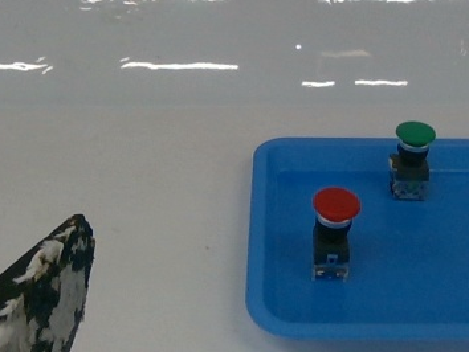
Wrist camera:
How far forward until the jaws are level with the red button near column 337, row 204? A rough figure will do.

Approx. 246 millimeters.

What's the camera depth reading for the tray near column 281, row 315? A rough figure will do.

411 millimeters from the camera.

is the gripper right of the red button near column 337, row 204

No.

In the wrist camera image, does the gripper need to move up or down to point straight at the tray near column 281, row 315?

Head down to aim at the tray near column 281, row 315.

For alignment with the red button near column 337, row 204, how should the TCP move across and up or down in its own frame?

It's 47 millimeters right and 205 millimeters down.

